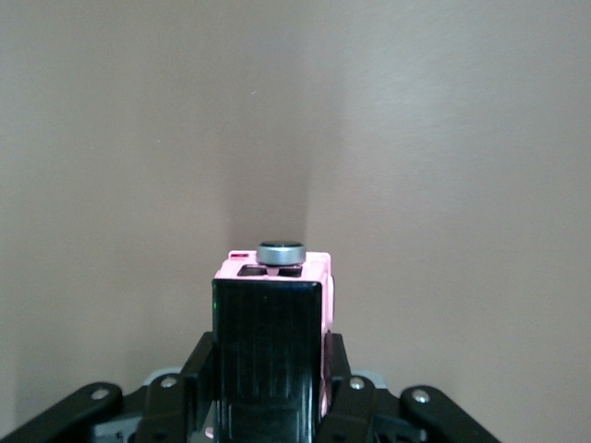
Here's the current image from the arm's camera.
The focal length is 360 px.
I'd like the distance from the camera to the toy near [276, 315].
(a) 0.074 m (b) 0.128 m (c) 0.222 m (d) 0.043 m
b

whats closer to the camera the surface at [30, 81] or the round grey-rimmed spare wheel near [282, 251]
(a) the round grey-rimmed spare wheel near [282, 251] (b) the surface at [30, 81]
a

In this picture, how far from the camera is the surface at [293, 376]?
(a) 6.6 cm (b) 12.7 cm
b

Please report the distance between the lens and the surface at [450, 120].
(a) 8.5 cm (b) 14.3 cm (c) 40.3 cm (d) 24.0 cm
d

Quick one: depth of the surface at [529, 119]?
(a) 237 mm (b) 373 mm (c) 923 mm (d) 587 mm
a

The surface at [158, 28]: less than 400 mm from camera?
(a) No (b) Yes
b

